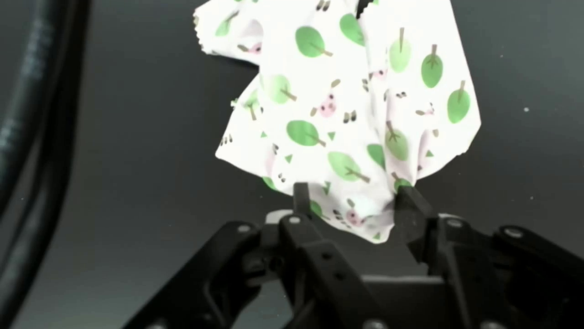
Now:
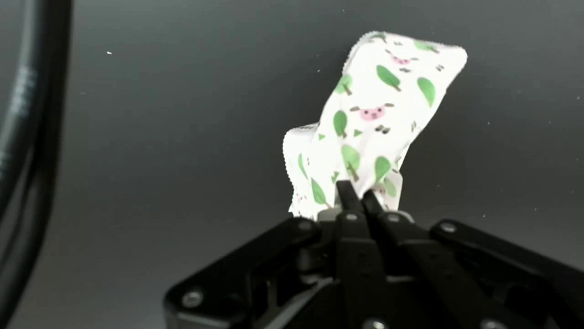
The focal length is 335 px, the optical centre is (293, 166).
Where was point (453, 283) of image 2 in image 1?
on the gripper
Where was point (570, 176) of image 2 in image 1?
out of view
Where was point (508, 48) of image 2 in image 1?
out of view
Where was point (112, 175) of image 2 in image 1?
out of view
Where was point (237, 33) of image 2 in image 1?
out of view
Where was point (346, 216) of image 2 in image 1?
on the gripper
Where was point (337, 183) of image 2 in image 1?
moved
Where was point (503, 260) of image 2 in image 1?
on the gripper
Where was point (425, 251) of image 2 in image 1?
on the gripper
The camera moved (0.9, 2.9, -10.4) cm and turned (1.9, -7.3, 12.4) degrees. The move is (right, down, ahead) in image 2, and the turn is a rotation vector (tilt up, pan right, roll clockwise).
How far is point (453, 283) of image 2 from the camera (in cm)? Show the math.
Same point in image 1: it moves with the camera, so can't triangulate
Depth: about 8.6 cm
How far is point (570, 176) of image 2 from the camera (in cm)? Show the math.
Same point in image 1: out of view, so can't triangulate
Depth: about 31.1 cm
